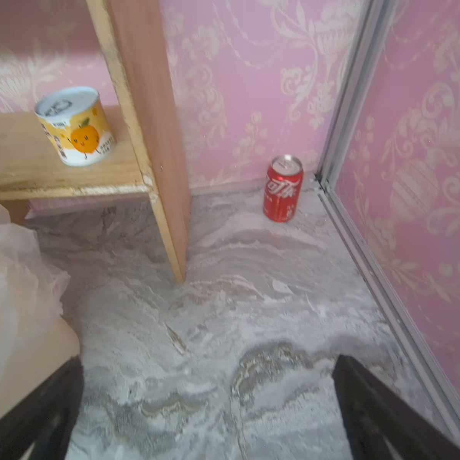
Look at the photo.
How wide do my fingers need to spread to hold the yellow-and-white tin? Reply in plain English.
To grasp the yellow-and-white tin, the gripper must open about 7.0 cm.
